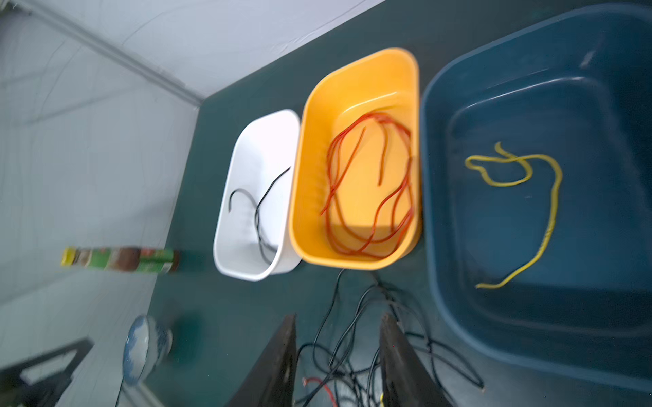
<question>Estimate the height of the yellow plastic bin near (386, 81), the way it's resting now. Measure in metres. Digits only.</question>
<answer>0.065</answer>
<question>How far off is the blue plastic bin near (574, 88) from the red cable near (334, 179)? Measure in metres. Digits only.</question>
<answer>0.274</answer>
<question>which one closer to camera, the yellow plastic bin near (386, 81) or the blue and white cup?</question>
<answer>yellow plastic bin</answer>
